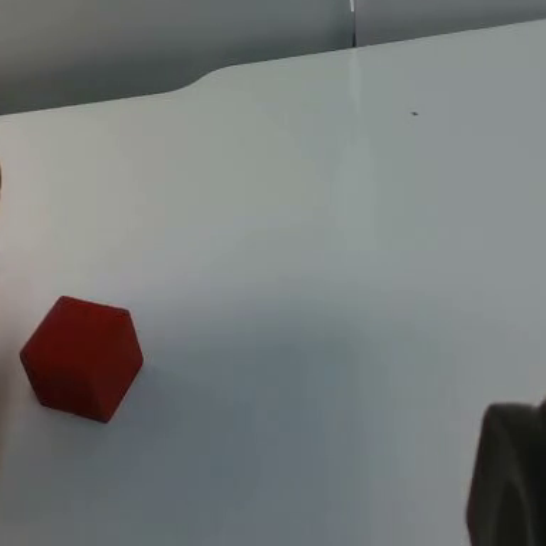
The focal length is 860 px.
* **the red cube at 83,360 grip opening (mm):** 70
